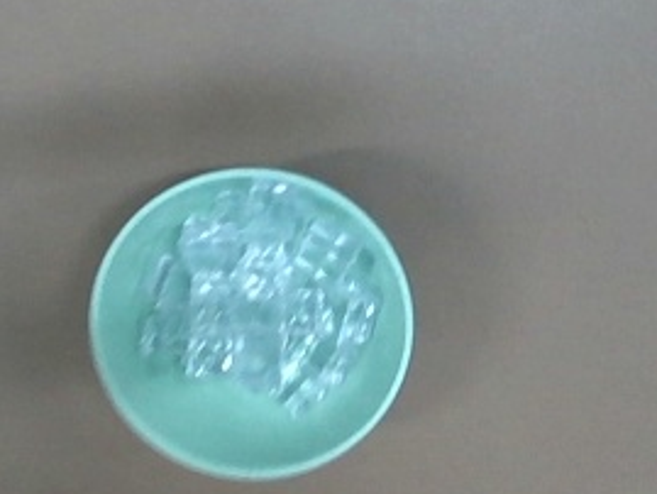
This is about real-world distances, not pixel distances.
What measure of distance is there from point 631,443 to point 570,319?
71mm

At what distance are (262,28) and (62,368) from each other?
0.19 metres

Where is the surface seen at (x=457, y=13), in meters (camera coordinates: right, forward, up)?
(0.058, 0.417, 0.104)

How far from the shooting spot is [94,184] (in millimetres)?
437

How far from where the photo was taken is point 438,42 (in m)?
0.42

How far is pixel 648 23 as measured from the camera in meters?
0.42

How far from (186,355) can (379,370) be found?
0.09 metres

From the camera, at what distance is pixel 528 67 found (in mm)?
423

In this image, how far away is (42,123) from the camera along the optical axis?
1.409ft

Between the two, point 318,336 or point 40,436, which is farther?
point 40,436

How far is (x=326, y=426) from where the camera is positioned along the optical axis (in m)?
0.42

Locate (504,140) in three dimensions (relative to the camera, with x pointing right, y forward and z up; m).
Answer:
(0.080, 0.431, 0.049)

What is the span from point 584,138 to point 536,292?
0.07 m

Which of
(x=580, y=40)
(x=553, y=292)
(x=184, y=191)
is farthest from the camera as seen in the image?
(x=553, y=292)

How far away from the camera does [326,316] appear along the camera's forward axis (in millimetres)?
426

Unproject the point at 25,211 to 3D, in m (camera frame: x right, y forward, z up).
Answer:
(-0.142, 0.439, 0.017)

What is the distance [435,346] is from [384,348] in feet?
0.15

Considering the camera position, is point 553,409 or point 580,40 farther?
point 553,409

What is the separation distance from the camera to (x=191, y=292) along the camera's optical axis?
422 mm

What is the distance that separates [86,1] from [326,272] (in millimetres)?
162

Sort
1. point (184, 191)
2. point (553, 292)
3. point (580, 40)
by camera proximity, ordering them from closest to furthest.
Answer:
1. point (184, 191)
2. point (580, 40)
3. point (553, 292)

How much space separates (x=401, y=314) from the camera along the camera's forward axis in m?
0.41

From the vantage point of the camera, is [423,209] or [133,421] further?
[423,209]
